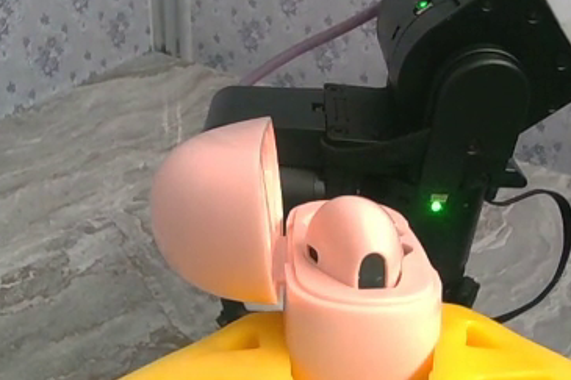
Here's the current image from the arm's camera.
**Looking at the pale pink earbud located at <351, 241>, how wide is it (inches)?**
It's about 0.5 in across.

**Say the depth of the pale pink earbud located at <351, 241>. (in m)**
About 0.076 m.

